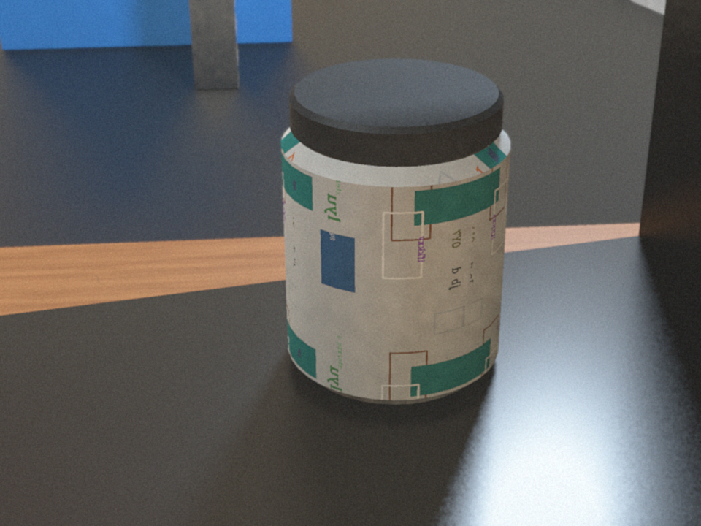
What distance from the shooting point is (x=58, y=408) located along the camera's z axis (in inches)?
18.29

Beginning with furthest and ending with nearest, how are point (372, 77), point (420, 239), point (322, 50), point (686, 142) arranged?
point (322, 50)
point (686, 142)
point (372, 77)
point (420, 239)

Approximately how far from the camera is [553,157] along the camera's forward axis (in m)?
2.70

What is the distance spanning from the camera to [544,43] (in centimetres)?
346.0

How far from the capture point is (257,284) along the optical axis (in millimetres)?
553

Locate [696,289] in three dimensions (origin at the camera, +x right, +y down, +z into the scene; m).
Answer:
(0.157, 0.012, 0.546)

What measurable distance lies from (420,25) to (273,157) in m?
1.10

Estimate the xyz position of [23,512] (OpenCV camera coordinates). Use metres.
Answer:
(-0.111, 0.084, 0.409)

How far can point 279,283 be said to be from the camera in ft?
1.82

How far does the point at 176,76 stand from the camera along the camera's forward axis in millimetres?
3217

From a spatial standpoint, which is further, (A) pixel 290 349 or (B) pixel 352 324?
(A) pixel 290 349

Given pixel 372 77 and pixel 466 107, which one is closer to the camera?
pixel 466 107

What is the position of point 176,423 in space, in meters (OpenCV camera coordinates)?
(-0.066, 0.060, 0.456)

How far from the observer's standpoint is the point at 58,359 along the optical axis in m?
0.50

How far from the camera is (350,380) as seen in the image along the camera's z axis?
0.46m

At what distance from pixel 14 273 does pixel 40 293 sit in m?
0.03

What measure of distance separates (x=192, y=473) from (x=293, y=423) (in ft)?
0.15

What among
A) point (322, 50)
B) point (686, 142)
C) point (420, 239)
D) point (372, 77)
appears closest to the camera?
point (420, 239)

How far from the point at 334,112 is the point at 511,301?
6.03 inches

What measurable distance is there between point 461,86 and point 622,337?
0.14 m

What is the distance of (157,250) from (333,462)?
0.22 meters

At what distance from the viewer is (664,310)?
1.737 ft
